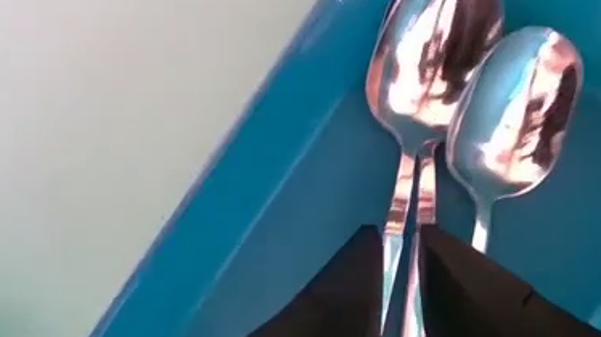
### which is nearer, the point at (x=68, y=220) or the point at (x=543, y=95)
the point at (x=543, y=95)

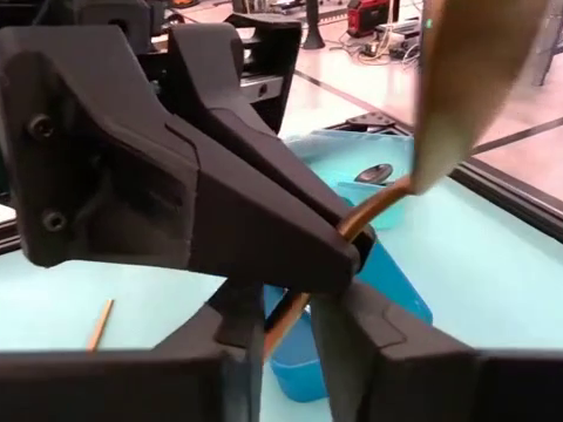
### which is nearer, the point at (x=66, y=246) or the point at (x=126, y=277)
the point at (x=66, y=246)

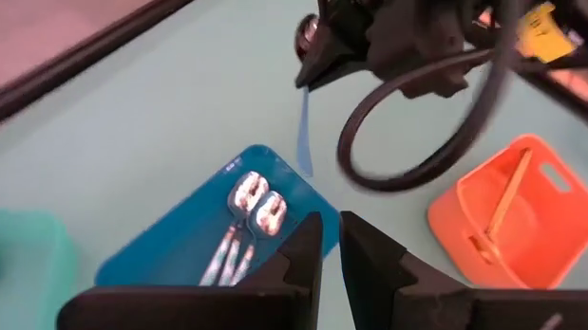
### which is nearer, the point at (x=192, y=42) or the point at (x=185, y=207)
the point at (x=185, y=207)

